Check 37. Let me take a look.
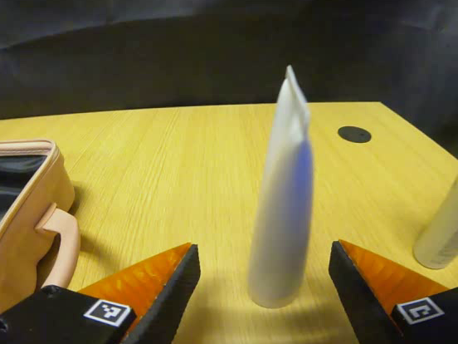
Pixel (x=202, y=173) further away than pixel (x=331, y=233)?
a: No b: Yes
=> b
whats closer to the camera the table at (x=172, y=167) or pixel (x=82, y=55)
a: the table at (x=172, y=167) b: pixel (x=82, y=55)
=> a
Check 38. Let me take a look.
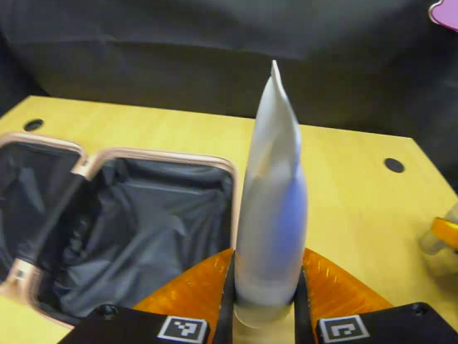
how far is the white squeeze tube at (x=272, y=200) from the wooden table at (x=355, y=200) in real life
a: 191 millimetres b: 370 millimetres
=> b
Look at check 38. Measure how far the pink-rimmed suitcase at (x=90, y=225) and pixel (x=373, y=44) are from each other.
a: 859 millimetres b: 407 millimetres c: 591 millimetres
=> c
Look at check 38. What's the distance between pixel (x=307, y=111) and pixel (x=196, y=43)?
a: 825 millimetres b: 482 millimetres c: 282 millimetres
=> c
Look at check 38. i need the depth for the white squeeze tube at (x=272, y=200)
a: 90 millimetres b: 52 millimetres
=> a
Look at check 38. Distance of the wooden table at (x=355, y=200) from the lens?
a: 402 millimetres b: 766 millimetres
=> a
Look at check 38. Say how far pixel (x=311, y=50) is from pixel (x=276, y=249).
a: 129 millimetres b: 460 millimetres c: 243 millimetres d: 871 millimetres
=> b
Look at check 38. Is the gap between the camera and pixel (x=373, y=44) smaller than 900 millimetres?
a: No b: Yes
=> b
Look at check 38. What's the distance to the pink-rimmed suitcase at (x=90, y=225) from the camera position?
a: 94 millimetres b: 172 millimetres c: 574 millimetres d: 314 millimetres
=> d
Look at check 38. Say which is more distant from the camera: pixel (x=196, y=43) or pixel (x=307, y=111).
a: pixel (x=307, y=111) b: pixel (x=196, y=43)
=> a
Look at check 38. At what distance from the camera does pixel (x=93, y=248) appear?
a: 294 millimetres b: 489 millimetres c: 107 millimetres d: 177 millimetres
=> a
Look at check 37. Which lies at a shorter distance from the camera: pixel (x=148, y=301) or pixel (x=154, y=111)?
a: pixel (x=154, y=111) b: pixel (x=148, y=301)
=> b
